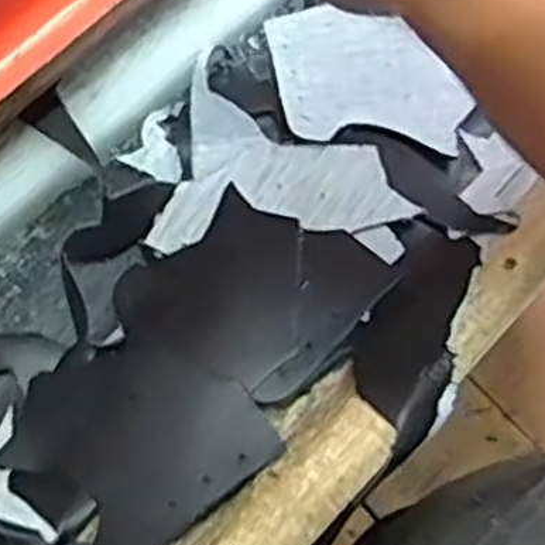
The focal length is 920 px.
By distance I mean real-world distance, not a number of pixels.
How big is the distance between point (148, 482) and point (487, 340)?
0.18 m

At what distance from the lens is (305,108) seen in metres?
0.54

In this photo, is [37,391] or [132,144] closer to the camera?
[37,391]

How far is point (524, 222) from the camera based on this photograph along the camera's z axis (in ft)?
1.61

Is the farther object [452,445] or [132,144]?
[452,445]

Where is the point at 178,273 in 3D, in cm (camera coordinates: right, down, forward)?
(-5.1, 0.0, 49.8)

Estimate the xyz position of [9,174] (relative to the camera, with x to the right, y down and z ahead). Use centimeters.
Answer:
(-14.4, -5.3, 48.8)

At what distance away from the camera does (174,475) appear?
0.45m

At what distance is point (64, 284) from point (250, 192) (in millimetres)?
117

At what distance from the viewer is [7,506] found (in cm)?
45.7

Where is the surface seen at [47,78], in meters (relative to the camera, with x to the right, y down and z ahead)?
(-0.116, -0.101, 0.463)

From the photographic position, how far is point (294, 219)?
0.50m

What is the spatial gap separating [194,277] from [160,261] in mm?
22

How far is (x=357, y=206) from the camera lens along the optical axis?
20.11 inches

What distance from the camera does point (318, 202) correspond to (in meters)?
0.51

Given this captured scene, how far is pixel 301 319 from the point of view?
481mm

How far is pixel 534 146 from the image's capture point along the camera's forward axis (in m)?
0.40

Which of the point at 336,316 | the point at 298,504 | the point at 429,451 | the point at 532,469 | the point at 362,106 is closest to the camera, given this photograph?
the point at 298,504

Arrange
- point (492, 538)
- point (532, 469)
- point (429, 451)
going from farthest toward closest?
point (429, 451), point (532, 469), point (492, 538)

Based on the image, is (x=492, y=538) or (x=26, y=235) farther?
(x=26, y=235)

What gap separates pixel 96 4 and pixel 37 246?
14.1cm

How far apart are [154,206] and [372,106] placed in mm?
139

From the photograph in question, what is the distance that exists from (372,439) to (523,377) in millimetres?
1005
